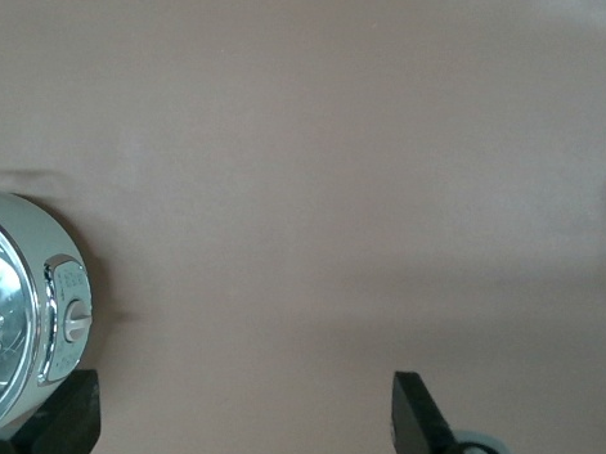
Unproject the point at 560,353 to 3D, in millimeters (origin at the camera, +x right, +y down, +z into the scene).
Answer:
(288, 141, 576)

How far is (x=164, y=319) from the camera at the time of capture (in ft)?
1.82

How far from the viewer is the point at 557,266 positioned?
577mm

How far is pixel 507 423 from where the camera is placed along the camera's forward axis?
57.3 cm

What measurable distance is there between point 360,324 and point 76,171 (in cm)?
36.5

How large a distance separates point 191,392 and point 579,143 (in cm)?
52.3

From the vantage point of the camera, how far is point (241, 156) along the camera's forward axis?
1.838 feet

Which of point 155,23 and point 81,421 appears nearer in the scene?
point 81,421

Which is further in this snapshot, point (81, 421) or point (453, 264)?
point (453, 264)

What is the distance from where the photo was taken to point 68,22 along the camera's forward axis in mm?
551

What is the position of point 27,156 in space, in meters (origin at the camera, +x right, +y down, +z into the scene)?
(-0.314, -0.081, 0.548)

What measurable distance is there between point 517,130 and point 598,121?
0.09 metres

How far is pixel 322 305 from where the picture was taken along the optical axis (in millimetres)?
564

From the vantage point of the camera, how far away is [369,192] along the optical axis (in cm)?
56.7

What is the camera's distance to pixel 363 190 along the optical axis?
1.861 ft

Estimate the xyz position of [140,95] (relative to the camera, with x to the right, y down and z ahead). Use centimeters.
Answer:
(-18.5, -15.0, 55.4)

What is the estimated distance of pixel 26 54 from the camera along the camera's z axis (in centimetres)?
54.8

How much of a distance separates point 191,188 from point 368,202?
7.91 inches

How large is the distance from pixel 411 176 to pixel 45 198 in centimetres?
41.5

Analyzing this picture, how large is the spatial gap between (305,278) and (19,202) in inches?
12.27

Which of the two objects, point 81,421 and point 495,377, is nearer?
point 81,421
